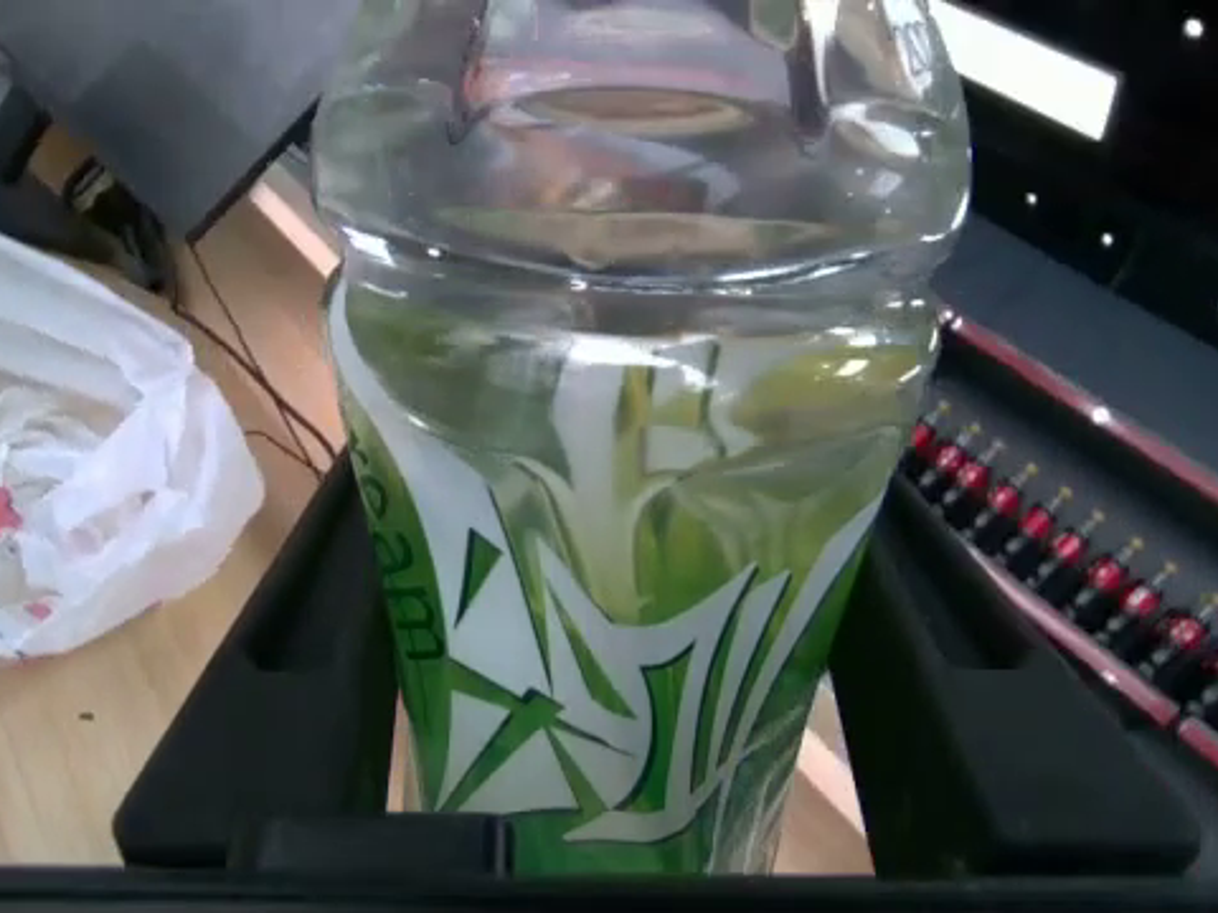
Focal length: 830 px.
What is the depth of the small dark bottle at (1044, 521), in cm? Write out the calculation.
Real span ≈ 19.1 cm
Edges: (1009, 568), (1069, 489)
Span in pixels = sqrt((1069 - 1009)^2 + (568 - 489)^2) = 99 px
Distance = focal length * real span / span in pixels = 830 * 19.1 / 99 = 160.1 cm
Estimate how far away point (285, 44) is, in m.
0.704
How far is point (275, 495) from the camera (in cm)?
62.8
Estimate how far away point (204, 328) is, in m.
0.832
